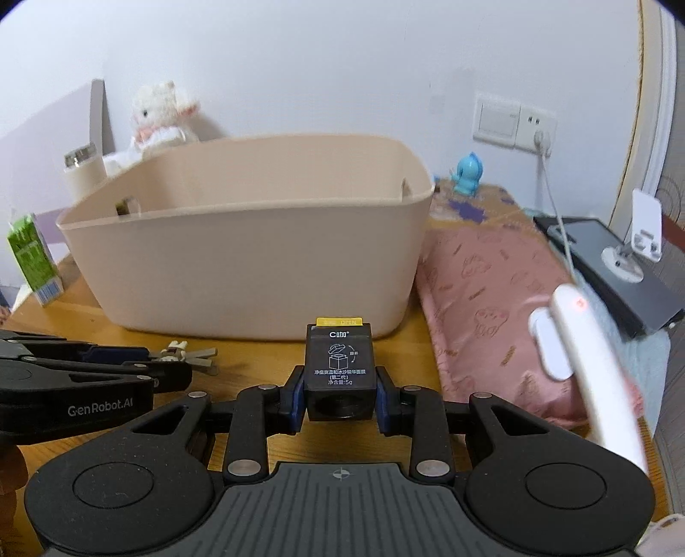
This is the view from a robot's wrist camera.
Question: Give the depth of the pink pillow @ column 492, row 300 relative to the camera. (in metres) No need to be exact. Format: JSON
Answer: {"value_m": 0.19}

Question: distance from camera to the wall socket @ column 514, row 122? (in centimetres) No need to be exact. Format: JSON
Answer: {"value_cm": 46}

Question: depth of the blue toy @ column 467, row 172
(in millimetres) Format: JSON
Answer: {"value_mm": 466}

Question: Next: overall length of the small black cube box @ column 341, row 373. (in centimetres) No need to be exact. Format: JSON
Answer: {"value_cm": 4}

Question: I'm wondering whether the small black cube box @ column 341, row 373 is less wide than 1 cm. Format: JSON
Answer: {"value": false}

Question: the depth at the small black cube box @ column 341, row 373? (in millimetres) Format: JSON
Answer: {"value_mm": 123}

